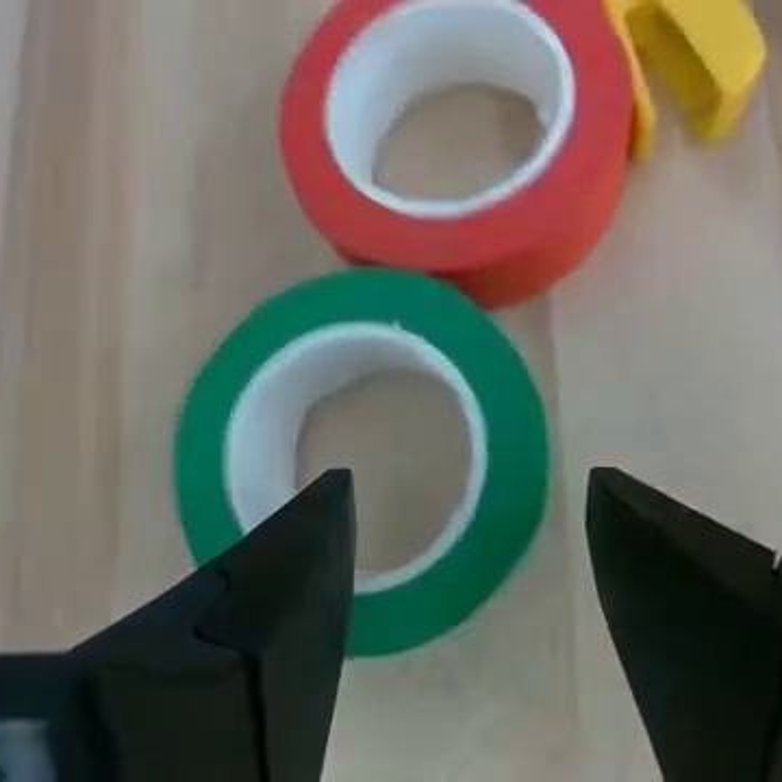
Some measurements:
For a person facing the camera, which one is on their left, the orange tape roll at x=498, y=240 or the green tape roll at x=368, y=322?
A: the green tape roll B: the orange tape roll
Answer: B
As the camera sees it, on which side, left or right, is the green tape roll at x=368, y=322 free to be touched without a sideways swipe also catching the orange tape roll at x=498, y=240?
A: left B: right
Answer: A
